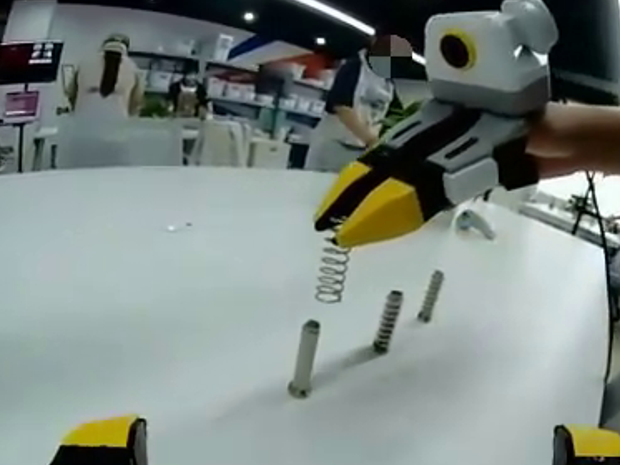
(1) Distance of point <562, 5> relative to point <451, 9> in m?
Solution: 1.39 meters.
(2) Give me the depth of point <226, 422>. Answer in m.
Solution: 0.19 meters.
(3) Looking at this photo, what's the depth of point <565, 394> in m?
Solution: 0.25 meters.
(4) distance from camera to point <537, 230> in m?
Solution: 1.30 meters.
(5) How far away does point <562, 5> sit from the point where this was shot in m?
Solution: 2.28 meters.
